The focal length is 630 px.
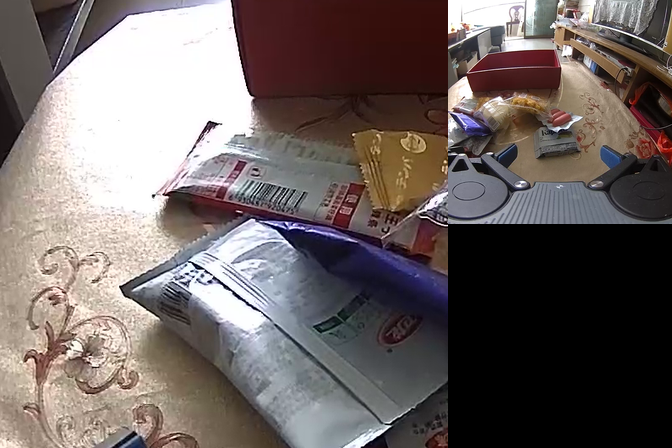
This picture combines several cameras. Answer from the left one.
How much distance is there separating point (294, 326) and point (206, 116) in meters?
0.178

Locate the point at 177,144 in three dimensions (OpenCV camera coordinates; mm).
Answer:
(-26, -42, 337)

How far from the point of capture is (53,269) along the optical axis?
0.956 feet

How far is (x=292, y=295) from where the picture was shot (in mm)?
216

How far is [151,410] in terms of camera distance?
23.1 cm

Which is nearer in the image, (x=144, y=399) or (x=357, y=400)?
(x=357, y=400)

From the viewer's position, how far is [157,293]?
0.245 meters

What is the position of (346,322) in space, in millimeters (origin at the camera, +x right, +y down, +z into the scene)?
(41, 33, 204)

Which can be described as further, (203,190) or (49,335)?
(203,190)

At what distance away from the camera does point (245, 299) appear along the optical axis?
0.711ft

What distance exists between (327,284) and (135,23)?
12.19 inches

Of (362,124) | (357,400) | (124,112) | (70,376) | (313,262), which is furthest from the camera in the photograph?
(124,112)

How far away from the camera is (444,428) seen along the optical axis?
6.69 inches

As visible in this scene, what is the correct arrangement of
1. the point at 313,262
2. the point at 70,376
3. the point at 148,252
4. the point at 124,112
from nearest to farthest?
the point at 313,262, the point at 70,376, the point at 148,252, the point at 124,112

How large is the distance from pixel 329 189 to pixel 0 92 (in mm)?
379

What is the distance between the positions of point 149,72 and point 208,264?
0.197m

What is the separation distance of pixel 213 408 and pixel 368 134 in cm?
14.5

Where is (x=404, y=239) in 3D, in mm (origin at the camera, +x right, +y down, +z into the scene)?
(71, 6, 241)

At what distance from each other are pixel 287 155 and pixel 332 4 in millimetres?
82

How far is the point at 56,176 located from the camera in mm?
339

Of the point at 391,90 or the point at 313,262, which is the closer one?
the point at 313,262

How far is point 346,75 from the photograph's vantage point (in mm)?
333

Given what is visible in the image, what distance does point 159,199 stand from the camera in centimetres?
31.0
